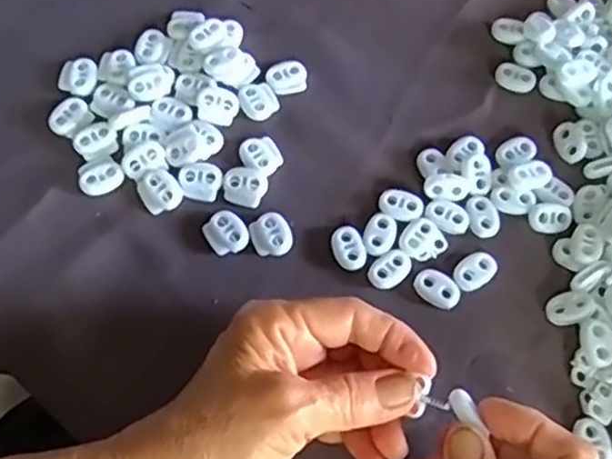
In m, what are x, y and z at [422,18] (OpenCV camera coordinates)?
(0.068, -0.123, 0.407)

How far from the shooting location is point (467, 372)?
327 mm

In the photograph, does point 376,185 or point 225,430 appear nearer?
point 225,430

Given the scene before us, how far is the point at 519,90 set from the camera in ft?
1.27

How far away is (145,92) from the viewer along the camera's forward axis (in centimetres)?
37.2

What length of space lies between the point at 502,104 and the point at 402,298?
0.423ft

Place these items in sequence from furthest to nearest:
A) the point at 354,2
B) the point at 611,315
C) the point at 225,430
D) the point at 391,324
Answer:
the point at 354,2
the point at 611,315
the point at 391,324
the point at 225,430

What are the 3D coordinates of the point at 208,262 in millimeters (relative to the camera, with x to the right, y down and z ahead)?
(-47, 16, 342)

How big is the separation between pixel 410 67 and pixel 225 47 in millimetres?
102

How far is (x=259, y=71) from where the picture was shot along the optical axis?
0.39 metres

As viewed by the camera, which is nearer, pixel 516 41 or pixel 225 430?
pixel 225 430

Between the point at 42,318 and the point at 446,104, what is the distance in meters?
0.23

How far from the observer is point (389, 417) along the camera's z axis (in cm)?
27.4

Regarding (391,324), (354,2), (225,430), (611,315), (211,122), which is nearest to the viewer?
(225,430)

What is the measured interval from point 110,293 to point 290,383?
123 millimetres

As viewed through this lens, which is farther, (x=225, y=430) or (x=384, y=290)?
(x=384, y=290)

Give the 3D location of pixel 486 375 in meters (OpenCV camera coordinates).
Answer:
(0.084, 0.068, 0.327)

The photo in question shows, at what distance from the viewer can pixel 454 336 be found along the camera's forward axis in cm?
33.3

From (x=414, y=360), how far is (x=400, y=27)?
0.689 ft

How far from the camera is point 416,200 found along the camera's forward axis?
35.5 centimetres

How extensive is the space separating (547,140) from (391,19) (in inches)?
4.45

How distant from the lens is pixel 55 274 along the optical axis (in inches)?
13.22

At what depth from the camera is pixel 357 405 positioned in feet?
0.88
